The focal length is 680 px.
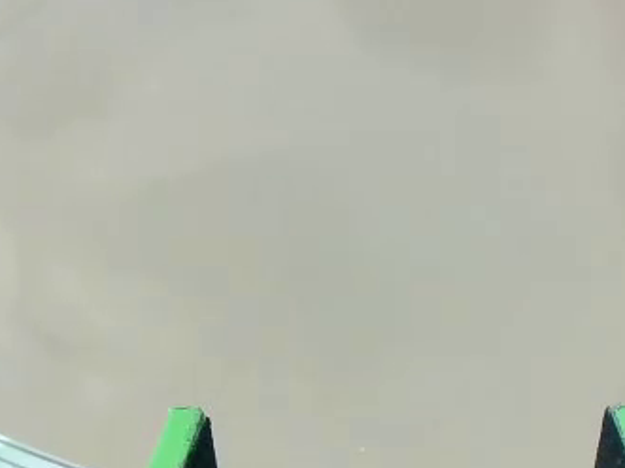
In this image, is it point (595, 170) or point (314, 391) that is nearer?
point (595, 170)

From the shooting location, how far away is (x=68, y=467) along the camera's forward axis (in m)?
0.878

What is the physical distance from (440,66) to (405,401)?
0.312 m

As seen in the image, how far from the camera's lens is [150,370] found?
0.686 m

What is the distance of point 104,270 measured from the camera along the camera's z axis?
2.298ft

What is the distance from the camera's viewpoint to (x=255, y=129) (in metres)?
0.657

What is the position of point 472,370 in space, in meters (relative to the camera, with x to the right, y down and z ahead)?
(0.145, 0.125, 0.600)

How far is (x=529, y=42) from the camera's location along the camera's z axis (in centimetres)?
59.1

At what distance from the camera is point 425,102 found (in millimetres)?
615

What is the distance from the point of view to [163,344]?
68.2 centimetres

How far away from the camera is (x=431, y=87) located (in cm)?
61.4

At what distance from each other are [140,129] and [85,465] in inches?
14.67

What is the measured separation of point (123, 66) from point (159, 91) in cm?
5.5

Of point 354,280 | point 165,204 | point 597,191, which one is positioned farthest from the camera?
point 165,204

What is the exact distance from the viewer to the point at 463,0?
607 mm

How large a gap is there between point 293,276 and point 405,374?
13.9 cm

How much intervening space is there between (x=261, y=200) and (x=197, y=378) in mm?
189

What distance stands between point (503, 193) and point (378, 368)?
0.649ft

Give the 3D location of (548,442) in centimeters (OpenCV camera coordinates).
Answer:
(21.4, 19.2, 58.0)

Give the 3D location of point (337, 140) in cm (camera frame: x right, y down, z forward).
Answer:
(2.2, -8.7, 63.6)

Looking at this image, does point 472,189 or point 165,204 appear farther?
point 165,204

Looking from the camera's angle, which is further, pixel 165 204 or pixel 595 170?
pixel 165 204

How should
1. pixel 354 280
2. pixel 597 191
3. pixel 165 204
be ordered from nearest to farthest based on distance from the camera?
pixel 597 191, pixel 354 280, pixel 165 204
